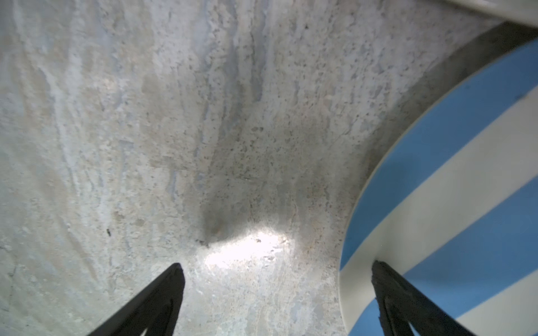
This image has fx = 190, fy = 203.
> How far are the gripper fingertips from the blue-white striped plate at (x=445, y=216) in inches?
3.3 in
